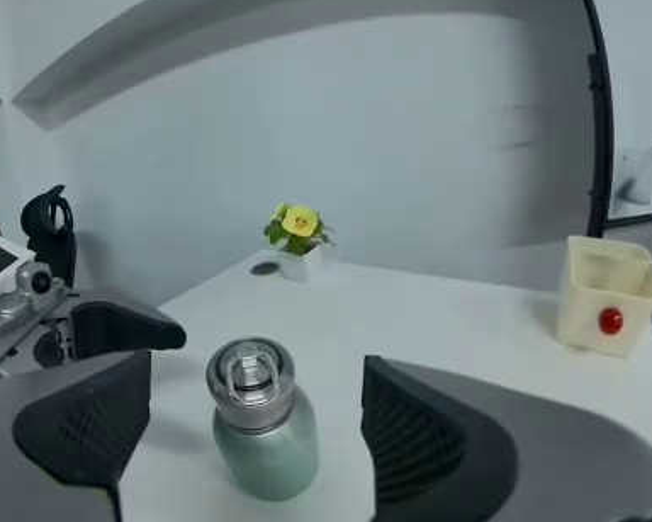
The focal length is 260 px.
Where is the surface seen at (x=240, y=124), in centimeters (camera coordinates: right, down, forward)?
(-23.1, -38.9, 63.8)

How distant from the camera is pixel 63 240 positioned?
475 millimetres

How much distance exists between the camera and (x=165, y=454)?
20.2 cm

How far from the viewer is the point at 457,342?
33.7 centimetres

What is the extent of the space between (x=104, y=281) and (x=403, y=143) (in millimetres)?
1303

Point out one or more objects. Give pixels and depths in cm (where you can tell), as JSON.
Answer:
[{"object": "steel screw lid", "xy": [250, 383]}, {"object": "bottle", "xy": [265, 427], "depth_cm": 13.9}]

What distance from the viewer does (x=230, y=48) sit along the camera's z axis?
53.9 centimetres

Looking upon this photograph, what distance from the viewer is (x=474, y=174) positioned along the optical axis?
703mm

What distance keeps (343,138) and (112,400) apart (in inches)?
28.46

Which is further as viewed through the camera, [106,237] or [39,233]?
[106,237]

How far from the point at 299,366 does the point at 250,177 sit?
571 millimetres

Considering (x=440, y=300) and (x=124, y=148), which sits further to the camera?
(x=124, y=148)

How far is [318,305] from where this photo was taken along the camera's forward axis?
1.456 ft

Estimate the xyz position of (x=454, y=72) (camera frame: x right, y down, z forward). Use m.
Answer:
(0.375, -0.487, 0.585)

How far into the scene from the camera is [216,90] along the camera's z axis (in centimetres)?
59.1

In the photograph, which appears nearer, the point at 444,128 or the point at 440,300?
the point at 440,300

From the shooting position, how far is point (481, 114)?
632 millimetres

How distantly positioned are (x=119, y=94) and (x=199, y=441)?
987 millimetres
